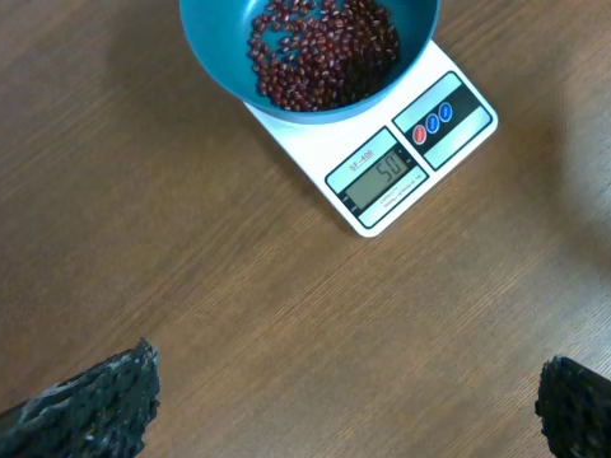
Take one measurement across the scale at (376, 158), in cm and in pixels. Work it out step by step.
True size ≈ 15.3 cm
Edge pixels: (307, 175), (446, 54)
Size in pixels = √((446 − 307)² + (175 − 54)²) = 184 px
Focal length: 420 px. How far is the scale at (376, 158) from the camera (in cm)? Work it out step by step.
Depth = focal length × true size ÷ size in pixels = 420 × 15.3 ÷ 184 = 34.9 cm
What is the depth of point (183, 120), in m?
0.362
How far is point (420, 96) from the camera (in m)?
0.339
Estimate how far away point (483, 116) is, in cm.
34.2
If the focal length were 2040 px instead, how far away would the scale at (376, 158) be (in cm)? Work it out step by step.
Depth = focal length × true size ÷ size in pixels = 2040 × 15.3 ÷ 184 = 169.6 cm
